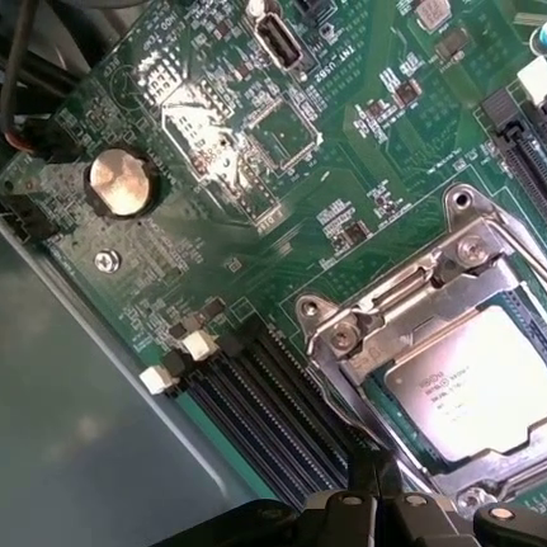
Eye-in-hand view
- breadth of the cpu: 0.04 meters
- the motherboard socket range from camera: 0.15 meters
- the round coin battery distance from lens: 0.15 meters
